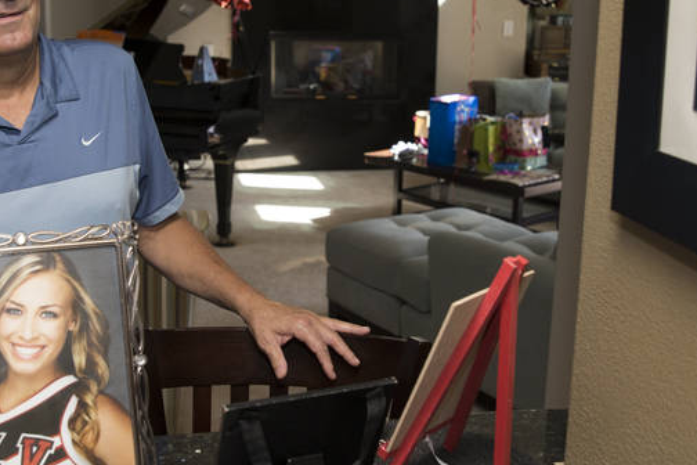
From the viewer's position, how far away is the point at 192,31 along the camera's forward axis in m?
8.04

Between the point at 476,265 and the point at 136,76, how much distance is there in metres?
2.26

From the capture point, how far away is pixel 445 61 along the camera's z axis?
338 inches

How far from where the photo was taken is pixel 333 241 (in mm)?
4763

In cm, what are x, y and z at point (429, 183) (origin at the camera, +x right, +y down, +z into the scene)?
(58, -36, 756)

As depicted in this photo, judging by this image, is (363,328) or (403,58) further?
(403,58)

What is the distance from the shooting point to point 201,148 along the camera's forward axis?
614 centimetres

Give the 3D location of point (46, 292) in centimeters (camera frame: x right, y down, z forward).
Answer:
(-31, 6, 106)

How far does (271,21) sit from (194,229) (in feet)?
21.4

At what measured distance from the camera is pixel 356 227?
15.7 feet

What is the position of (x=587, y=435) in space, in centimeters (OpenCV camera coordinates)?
(26, 22, 118)

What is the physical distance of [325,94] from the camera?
8390 millimetres

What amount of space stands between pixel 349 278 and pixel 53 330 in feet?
12.1

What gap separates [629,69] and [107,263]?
1.87 feet

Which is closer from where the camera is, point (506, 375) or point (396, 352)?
point (506, 375)

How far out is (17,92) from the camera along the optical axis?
4.63ft

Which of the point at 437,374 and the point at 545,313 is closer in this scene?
the point at 437,374

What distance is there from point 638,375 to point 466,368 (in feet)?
0.56

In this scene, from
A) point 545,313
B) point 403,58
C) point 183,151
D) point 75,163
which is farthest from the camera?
point 403,58

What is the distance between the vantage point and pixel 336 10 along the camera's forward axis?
8162 mm

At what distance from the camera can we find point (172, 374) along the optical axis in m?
1.60

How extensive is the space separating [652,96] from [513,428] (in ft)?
1.87

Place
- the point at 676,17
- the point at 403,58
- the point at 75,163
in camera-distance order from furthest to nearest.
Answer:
the point at 403,58, the point at 75,163, the point at 676,17
